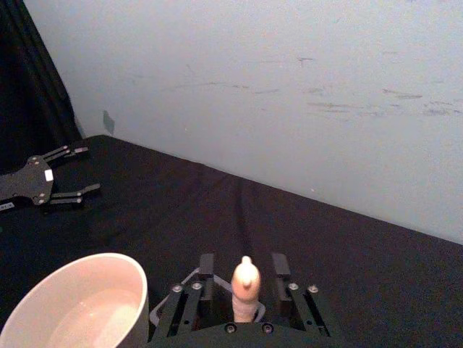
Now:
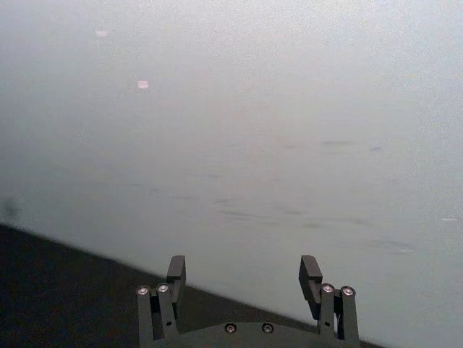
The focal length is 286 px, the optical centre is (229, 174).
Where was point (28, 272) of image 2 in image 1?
[130, 174]
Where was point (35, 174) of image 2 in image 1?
[123, 84]
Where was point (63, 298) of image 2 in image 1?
[159, 195]
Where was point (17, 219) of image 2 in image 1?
[117, 130]
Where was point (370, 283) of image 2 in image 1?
out of view
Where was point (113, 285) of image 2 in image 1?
[202, 185]
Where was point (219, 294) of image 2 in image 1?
[309, 198]
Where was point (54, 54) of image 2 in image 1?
out of view
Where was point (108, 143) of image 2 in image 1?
[184, 38]
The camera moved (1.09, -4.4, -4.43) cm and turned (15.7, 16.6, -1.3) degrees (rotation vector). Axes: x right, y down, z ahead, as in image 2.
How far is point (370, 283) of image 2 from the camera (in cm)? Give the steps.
Same point in image 1: out of view, so can't triangulate
Depth ≈ 39.4 cm
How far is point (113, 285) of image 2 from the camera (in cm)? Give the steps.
Same point in image 1: (202, 185)
Lens distortion: small
With the camera's turn undone = (202, 185) rotated by (-15.7, -16.6, 1.3) degrees = (108, 269)
Shift in y = 269 − 285 = -16 px
Pixels from centre = 269 − 174 = 95 px
Depth = (focal length × move down − pixels from centre × move ahead) ÷ shift = (286 × (-4.4) − 95 × (-4.43)) ÷ (-16) = (-1258.4 − (-420.85)) ÷ (-16) = -837.55 ÷ (-16) = 52.3 cm
